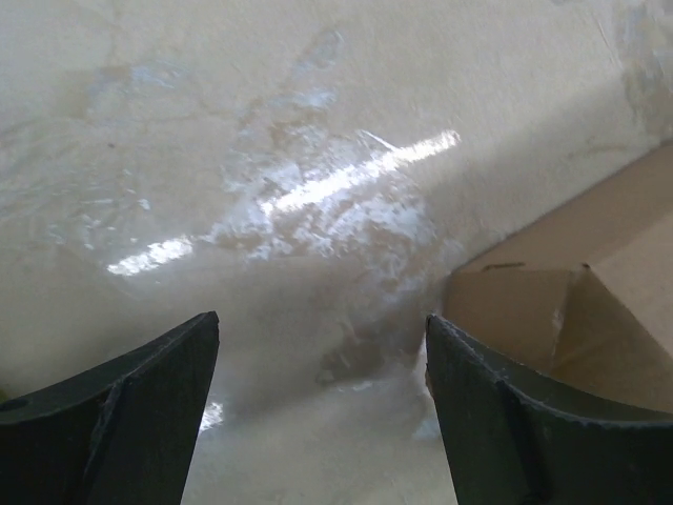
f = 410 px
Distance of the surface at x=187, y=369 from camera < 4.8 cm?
No.

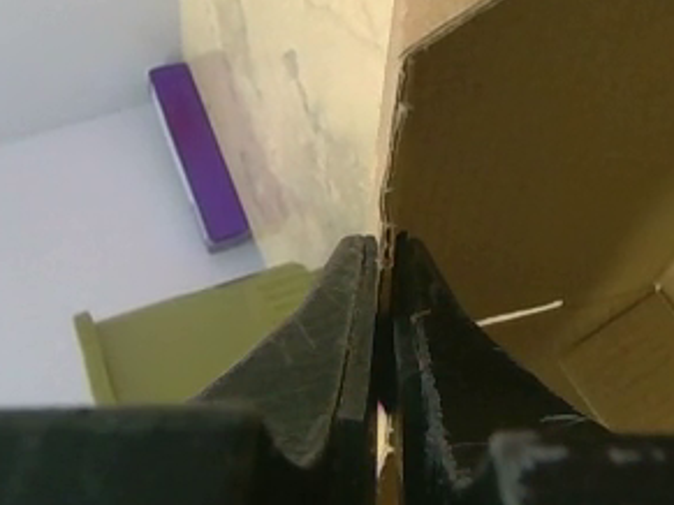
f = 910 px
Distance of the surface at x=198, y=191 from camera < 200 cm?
Yes.

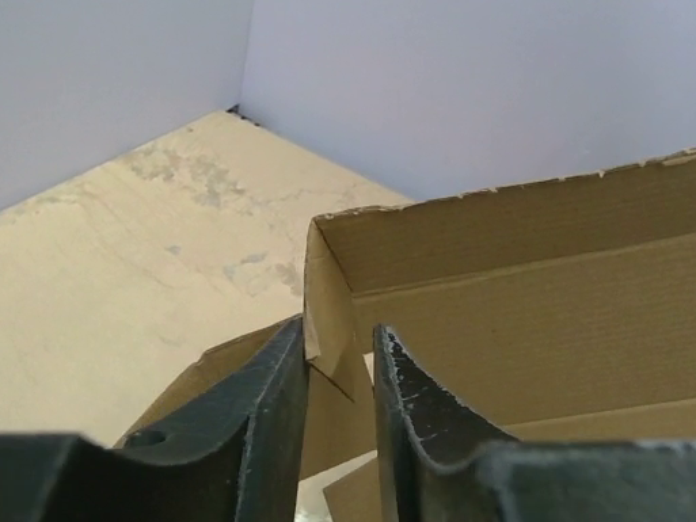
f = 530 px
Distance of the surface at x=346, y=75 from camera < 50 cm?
No.

